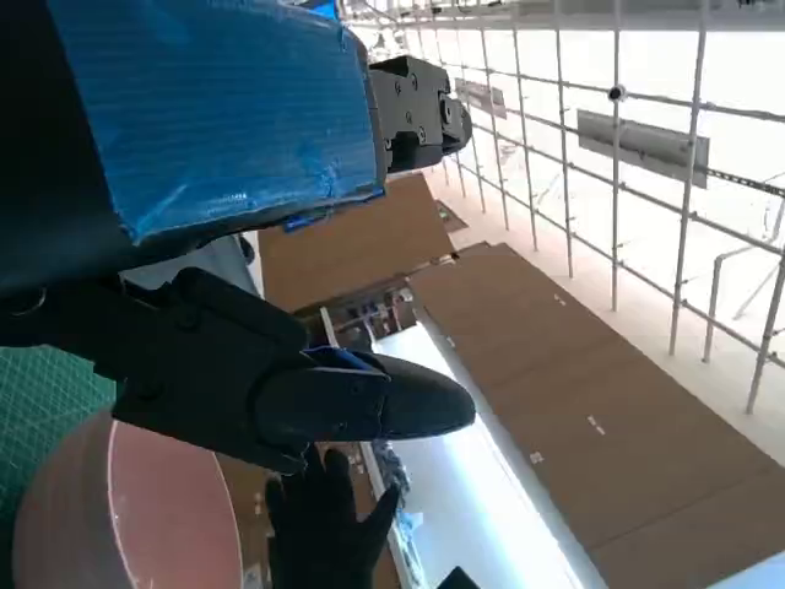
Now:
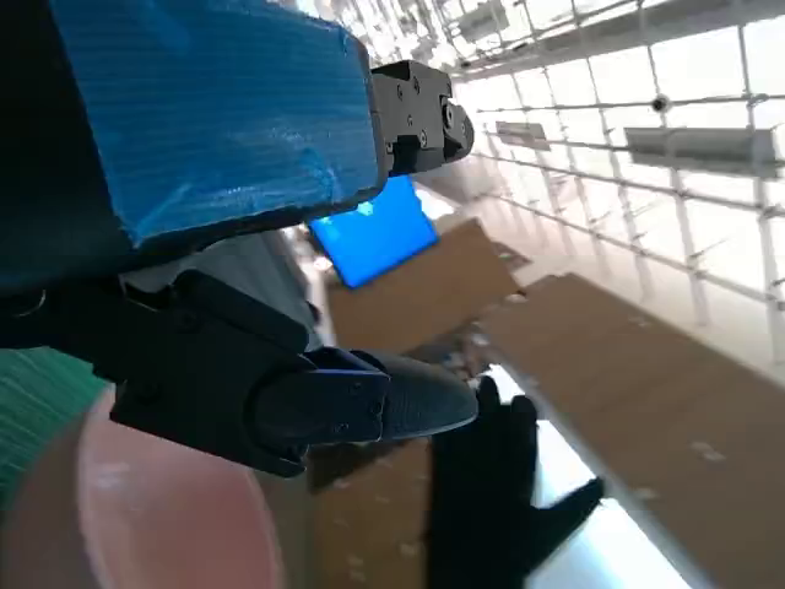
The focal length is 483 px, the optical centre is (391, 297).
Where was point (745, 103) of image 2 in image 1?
[691, 108]
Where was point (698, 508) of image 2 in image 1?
[580, 475]
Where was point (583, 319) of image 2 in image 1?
[508, 290]
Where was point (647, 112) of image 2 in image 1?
[602, 98]
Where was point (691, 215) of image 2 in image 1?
[622, 207]
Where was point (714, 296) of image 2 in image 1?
[628, 286]
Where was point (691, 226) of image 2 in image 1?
[620, 217]
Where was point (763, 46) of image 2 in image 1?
[717, 56]
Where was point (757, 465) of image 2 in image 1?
[635, 442]
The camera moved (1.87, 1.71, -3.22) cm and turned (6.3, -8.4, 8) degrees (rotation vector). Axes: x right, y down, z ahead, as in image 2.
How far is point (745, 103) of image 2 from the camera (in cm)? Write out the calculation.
Same point in image 1: (691, 108)
Lens distortion: small
With the camera's turn undone = (691, 108) rotated by (-6.3, 8.4, -8) degrees = (754, 104)
Disparity in x = 754 - 745 = 9 px, too small to triangulate
Depth by eye ≈ 264.2 cm
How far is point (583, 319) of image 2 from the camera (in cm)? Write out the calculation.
Same point in image 1: (508, 290)
Lens distortion: small
With the camera's turn undone = (508, 290) rotated by (-6.3, 8.4, -8) degrees = (588, 322)
Disparity in x = 588 - 583 = 5 px, too small to triangulate
Depth by eye ≈ 346.4 cm
